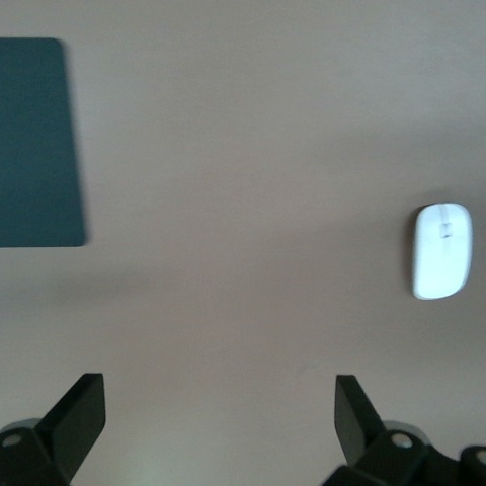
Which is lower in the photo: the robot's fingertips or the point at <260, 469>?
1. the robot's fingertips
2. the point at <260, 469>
2. the point at <260, 469>

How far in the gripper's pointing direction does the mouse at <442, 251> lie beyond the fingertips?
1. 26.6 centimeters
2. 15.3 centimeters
1. 26.6 centimeters

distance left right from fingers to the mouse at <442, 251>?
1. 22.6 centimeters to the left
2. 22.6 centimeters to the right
2. 22.6 centimeters to the right

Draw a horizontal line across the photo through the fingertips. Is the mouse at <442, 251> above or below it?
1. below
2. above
2. above

